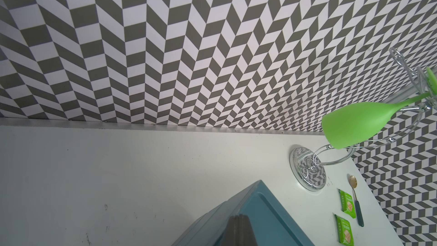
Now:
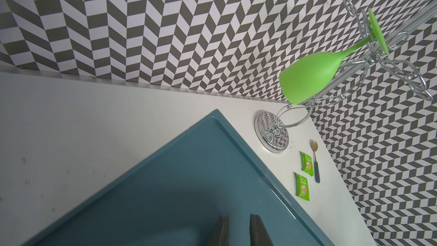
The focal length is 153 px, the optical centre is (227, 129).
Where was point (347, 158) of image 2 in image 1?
[392, 196]
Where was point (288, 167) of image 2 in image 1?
[327, 208]
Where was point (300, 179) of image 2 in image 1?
[342, 223]
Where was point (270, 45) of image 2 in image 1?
[308, 88]
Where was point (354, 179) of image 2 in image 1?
[404, 222]
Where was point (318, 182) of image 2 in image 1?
[362, 225]
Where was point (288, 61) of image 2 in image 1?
[324, 99]
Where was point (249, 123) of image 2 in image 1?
[284, 159]
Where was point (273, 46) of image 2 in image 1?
[311, 88]
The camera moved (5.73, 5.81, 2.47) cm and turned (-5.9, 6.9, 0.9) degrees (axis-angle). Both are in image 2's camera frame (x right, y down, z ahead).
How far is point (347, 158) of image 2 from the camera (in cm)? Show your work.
In image 1: (392, 196)
Lens distortion: small, but non-square pixels can throw off triangulation
Estimated depth ≈ 74.2 cm
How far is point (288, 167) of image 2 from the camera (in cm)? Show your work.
In image 1: (327, 208)
Lens distortion: small, but non-square pixels can throw off triangulation
Estimated depth ≈ 52.0 cm
